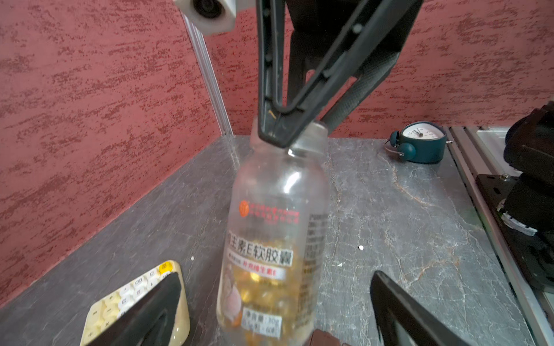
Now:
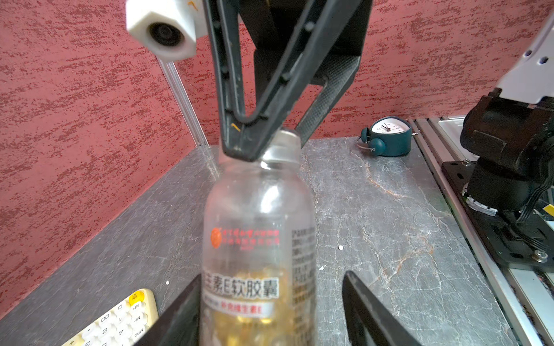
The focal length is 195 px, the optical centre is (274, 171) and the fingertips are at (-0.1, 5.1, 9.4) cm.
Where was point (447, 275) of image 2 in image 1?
[473, 289]
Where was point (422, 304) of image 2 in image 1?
[442, 314]
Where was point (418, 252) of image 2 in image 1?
[442, 262]
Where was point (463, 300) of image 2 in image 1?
[488, 317]
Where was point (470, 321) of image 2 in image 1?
[494, 337]
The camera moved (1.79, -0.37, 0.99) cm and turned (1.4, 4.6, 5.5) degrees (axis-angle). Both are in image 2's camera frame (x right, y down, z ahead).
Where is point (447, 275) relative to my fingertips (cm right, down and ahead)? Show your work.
Same point in image 1: (473, 289)
Lens distortion: small
Corrected for the turn = (473, 289) rotated by (-1.4, -4.6, -5.5) degrees = (455, 269)
Parallax in x = 455 - 447 = 8 px, too small to triangulate
Estimated depth: about 23.8 cm
Right of the camera: about 21.1 cm
Down from the camera: about 11.8 cm
From the fingertips = (right, down, depth) - fingertips = (21.1, 11.8, 23.8) - (-0.1, 5.1, 9.4) = (21.2, 6.7, 14.4) cm
Between the fingers? no
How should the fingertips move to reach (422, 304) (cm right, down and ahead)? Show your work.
Same point in image 1: (442, 314)
Lens distortion: small
Corrected for the turn = (442, 314) rotated by (-1.4, -4.6, -5.5) degrees = (431, 296)
Parallax in x = 431 - 422 = 9 px, too small to triangulate
Estimated depth: about 22.1 cm
Right of the camera: about 16.8 cm
Down from the camera: about 14.1 cm
From the fingertips = (right, down, depth) - fingertips = (16.8, 14.1, 22.1) - (-0.1, 5.1, 9.4) = (16.9, 9.0, 12.7) cm
Between the fingers? no
